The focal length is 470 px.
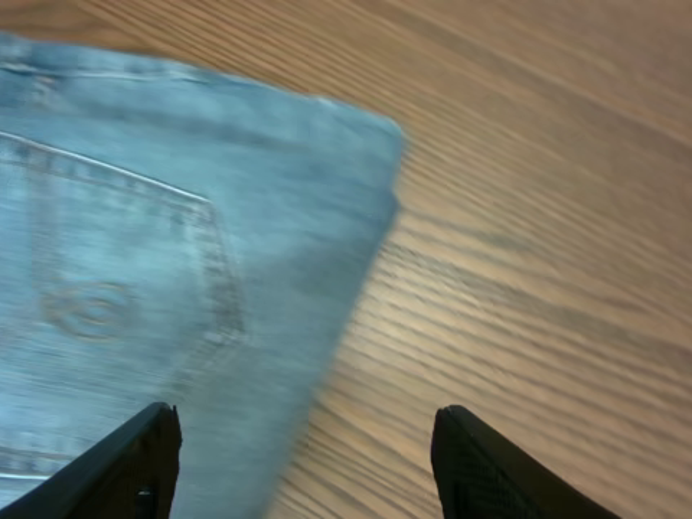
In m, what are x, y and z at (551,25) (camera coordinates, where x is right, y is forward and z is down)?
(0.118, 0.279, -0.136)

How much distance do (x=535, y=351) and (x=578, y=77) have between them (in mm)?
157

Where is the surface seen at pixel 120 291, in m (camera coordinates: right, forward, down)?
(-0.087, 0.173, 0.013)

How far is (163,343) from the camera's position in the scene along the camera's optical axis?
171 mm

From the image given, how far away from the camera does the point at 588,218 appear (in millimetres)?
266

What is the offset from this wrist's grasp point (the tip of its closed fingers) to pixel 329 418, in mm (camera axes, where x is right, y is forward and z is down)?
(0, 146, 47)

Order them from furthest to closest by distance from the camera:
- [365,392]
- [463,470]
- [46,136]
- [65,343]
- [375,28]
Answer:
[375,28], [365,392], [46,136], [65,343], [463,470]

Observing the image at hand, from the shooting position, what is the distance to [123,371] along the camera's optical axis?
0.545 ft

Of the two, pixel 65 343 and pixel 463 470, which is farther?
pixel 65 343

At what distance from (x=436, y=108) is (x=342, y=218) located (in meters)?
0.101

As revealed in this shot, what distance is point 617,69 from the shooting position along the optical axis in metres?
0.279

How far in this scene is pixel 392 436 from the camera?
242 millimetres

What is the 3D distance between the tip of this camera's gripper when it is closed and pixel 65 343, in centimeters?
11.9

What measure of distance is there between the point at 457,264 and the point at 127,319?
0.167 metres

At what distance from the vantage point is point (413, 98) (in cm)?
26.6

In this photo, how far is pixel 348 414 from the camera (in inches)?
9.50

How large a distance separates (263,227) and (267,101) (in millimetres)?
84

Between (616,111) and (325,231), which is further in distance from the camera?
(616,111)

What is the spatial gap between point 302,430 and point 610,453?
0.520ft

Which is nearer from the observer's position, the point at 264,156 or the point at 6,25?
the point at 264,156

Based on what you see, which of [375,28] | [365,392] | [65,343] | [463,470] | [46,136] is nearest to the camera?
[463,470]

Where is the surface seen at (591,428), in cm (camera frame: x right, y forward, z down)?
(12.6, 25.1, 8.7)

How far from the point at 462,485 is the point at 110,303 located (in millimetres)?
143

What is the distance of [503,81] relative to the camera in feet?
0.893

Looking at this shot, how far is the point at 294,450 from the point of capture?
9.30 inches

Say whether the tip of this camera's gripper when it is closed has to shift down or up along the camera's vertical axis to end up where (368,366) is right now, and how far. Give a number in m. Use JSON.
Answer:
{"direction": "down", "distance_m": 0.021}

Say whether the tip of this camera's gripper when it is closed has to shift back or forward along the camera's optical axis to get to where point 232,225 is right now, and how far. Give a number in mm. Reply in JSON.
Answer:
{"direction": "forward", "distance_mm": 95}
